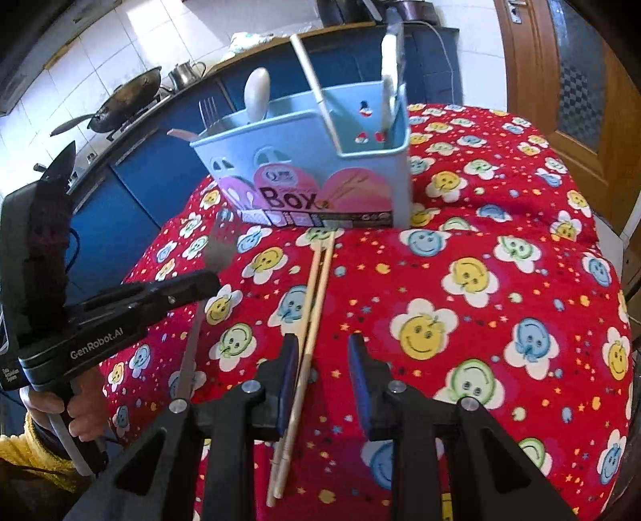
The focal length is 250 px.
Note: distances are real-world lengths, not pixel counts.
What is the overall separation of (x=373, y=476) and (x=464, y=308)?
0.356 ft

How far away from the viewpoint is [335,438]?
0.111 m

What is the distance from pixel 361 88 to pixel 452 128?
0.195 m

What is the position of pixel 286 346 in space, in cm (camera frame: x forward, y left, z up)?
(10.4, 1.5, -3.0)

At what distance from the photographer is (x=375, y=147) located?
19.3 centimetres

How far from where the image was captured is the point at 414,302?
0.476ft

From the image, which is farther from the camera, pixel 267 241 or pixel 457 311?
pixel 267 241

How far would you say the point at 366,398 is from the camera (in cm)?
7.8

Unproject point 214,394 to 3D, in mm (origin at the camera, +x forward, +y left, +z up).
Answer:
(148, 75, -82)

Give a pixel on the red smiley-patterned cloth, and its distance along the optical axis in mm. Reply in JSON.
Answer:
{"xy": [500, 300], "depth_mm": 124}

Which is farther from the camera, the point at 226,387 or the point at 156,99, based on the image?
the point at 156,99

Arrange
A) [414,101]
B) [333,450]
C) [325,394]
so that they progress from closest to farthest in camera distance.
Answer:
[333,450] → [325,394] → [414,101]

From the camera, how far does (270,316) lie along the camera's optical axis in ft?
0.571

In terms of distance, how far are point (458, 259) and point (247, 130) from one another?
0.176 meters

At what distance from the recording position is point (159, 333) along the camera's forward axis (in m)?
0.205

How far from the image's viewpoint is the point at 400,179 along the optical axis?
158 mm

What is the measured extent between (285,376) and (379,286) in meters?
0.096

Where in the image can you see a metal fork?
[216, 248]

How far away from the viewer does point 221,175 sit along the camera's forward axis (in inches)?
8.09
